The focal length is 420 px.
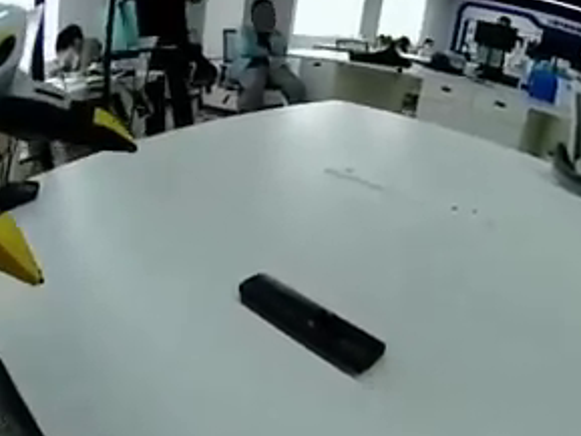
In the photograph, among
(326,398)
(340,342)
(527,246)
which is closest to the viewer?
(326,398)

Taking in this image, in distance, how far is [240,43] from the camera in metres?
3.31

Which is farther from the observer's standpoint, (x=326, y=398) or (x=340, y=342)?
(x=340, y=342)

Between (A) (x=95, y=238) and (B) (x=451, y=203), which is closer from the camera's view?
(A) (x=95, y=238)

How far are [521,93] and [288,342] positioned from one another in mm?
3264

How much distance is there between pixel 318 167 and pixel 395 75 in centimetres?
264.2

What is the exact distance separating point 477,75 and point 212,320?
3.74 metres

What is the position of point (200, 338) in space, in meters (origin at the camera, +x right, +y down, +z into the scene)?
(-0.082, 0.100, 0.351)

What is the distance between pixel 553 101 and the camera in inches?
110.99

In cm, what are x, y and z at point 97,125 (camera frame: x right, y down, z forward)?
(-15.3, -7.8, 30.1)

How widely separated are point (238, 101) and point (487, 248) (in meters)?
3.08

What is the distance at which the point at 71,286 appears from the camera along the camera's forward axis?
42.7 cm

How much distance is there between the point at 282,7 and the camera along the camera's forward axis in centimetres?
441.6

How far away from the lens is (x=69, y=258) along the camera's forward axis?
480mm

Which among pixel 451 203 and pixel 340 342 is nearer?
pixel 340 342

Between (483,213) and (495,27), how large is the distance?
4.72 metres

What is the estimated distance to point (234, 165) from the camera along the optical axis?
759 millimetres

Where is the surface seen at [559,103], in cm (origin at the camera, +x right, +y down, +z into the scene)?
(201.9, -104.0, 276.8)

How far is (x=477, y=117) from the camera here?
8.667 ft

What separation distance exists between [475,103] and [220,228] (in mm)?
2602

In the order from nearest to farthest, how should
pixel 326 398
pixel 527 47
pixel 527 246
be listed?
pixel 326 398, pixel 527 246, pixel 527 47

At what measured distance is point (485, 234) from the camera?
0.54 metres

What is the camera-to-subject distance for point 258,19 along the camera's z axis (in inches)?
135.37
